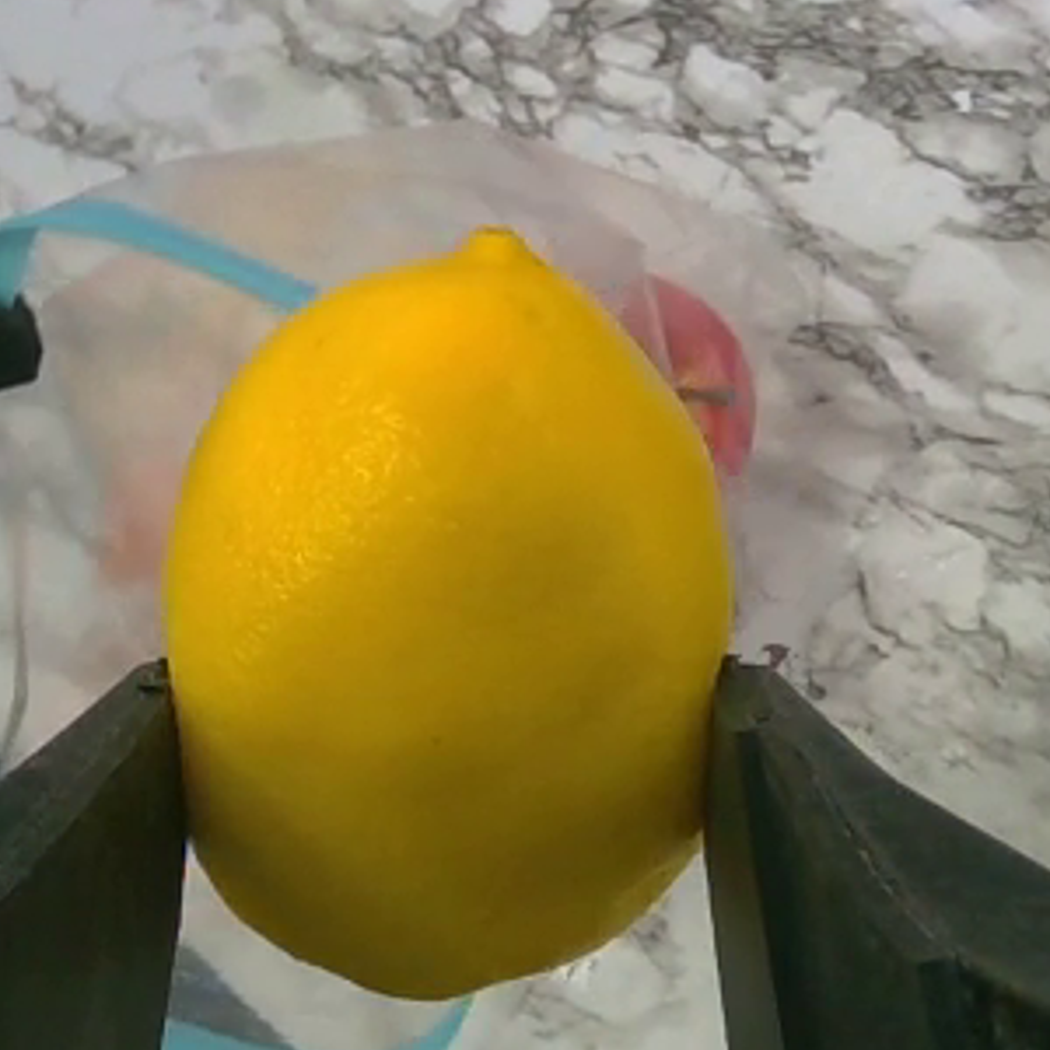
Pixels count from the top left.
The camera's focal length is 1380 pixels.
would the food at (453, 600) be more than 5.4 inches across
1. No
2. Yes
1. No
What is the depth value of the food at (453, 600)?
1. 8.0 inches
2. 4.9 inches
2. 4.9 inches
